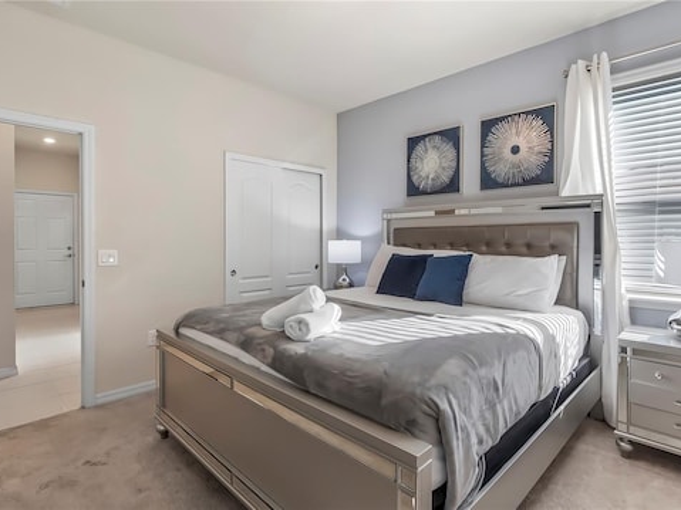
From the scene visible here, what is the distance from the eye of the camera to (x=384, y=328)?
1.90 metres

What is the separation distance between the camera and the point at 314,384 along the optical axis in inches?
58.0

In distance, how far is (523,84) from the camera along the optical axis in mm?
3017

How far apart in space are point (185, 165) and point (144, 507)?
8.44 feet

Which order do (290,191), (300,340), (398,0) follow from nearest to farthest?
(300,340) → (398,0) → (290,191)

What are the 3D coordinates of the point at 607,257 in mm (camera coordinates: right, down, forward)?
(1771, 18, 2466)

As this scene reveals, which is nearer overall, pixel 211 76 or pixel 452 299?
pixel 452 299

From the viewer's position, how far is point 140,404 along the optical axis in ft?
10.2

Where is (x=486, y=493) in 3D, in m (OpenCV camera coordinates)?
(0.52, 0.84, 1.35)

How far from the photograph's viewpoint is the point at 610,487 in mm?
1838

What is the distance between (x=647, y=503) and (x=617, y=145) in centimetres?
217

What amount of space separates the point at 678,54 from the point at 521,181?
121 cm

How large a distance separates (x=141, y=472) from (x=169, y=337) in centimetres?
70

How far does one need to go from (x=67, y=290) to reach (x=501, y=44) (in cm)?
790

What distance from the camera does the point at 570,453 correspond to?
215cm

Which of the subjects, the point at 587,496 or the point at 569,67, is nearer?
the point at 587,496

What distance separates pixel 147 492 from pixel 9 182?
11.1ft

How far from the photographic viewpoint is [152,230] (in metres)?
3.39

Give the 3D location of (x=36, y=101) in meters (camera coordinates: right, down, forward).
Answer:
(-2.04, -1.04, 2.90)

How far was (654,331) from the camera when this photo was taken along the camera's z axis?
7.20ft

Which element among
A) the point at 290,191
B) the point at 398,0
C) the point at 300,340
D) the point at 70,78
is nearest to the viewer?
the point at 300,340

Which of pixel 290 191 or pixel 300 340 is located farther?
pixel 290 191

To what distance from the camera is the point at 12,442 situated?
257cm
